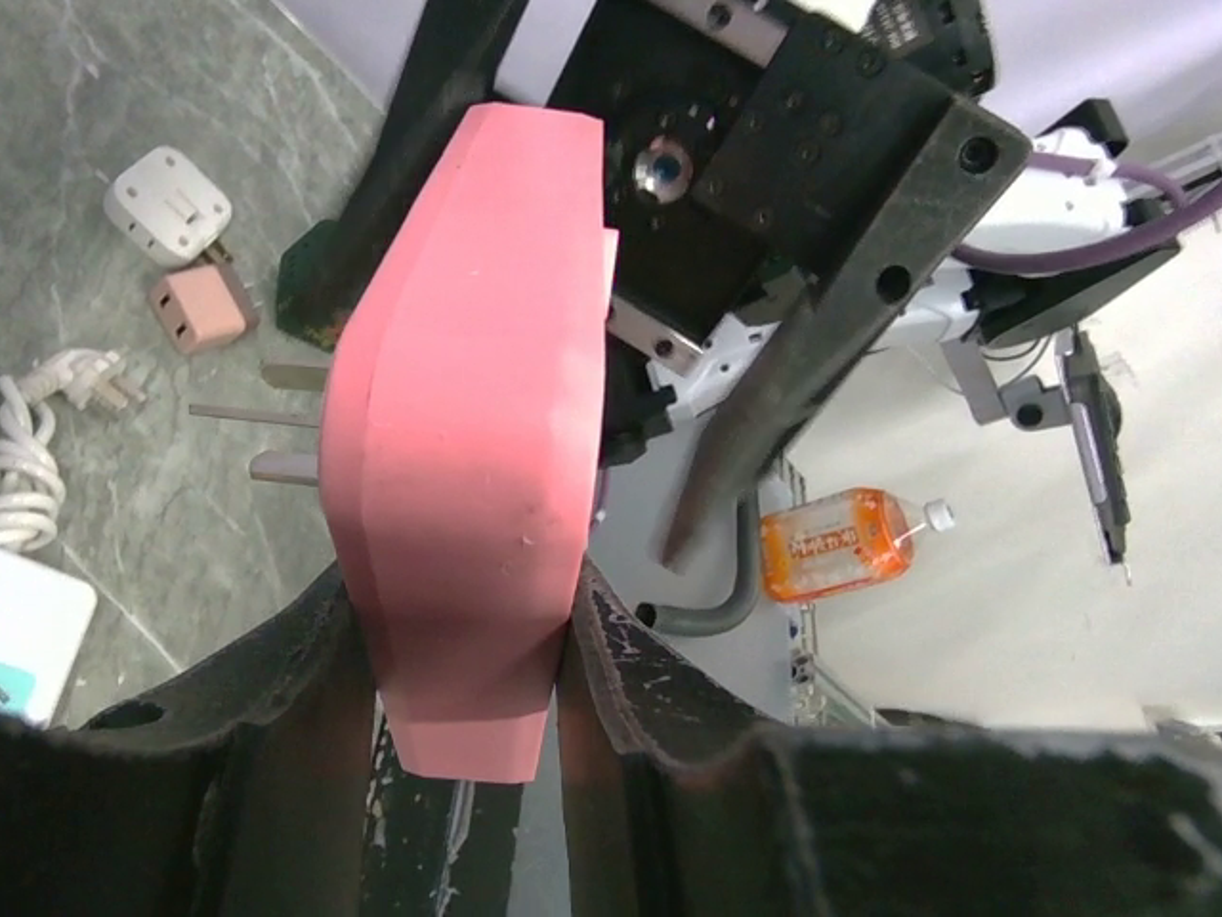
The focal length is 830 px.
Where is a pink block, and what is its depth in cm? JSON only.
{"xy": [466, 371], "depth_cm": 9.6}
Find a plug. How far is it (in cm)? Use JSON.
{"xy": [168, 211], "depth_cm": 46.7}
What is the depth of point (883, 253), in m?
0.18
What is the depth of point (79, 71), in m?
0.47
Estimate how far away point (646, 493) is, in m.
0.79
